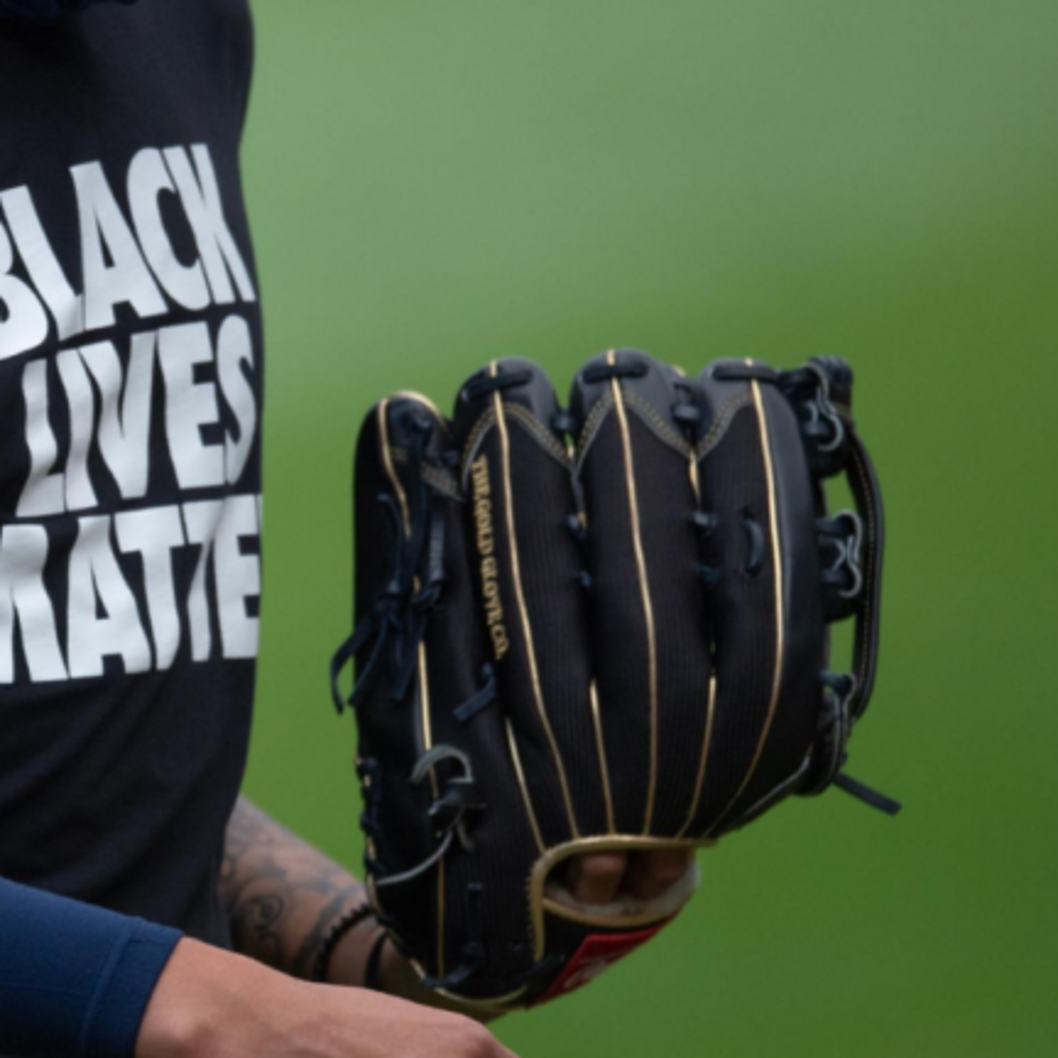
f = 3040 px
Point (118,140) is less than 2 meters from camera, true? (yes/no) Yes.
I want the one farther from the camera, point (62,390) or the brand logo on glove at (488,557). The brand logo on glove at (488,557).
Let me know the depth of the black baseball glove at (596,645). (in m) Roughly 1.263 meters.
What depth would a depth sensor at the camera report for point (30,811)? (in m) Roughly 1.083 meters.
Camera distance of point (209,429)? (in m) Roughly 1.166 meters.
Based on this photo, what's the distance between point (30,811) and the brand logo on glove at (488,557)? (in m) Roughly 0.271 meters.
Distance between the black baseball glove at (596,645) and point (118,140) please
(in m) Roughly 0.297 meters.
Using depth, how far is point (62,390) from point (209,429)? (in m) Roughly 0.095 meters.
